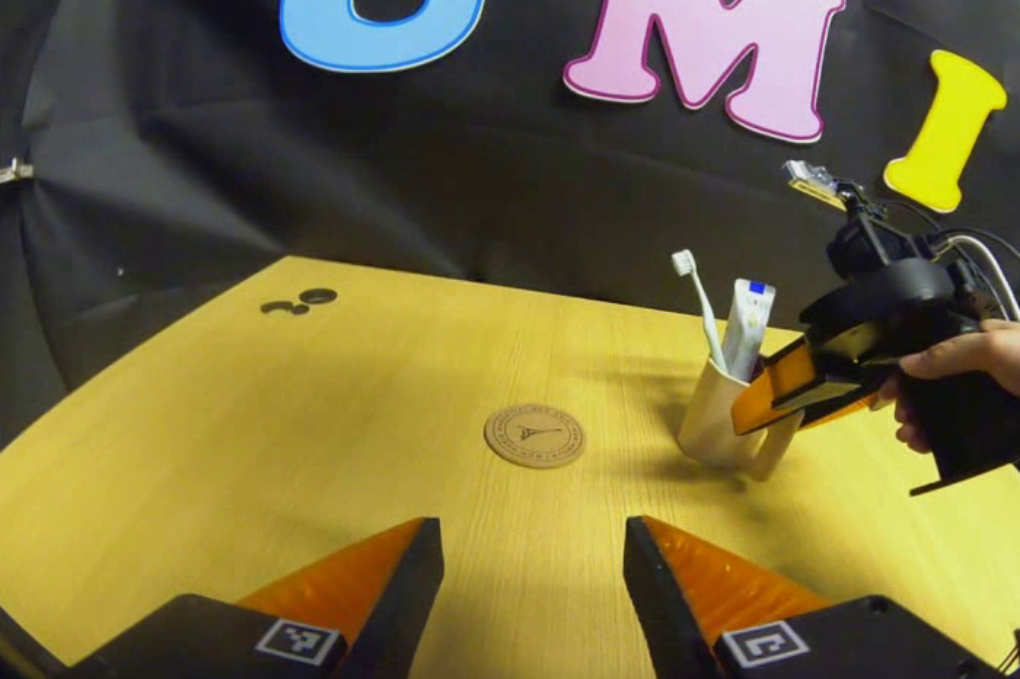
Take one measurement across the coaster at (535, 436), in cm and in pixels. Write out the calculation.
Actual size ≈ 8.8 cm
Edge pixels: (484, 437), (585, 437)
Size in the image = 585 - 484 = 101 px
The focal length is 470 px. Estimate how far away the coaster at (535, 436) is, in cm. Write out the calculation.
Distance = focal length * actual size / size in the image = 470 * 8.8 / 101 = 41.0 cm
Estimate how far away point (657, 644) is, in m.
0.09
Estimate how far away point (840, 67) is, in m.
0.45
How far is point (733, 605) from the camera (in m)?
0.09
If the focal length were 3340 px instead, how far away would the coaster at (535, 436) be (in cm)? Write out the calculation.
Distance = focal length * actual size / size in the image = 3340 * 8.8 / 101 = 291.0 cm
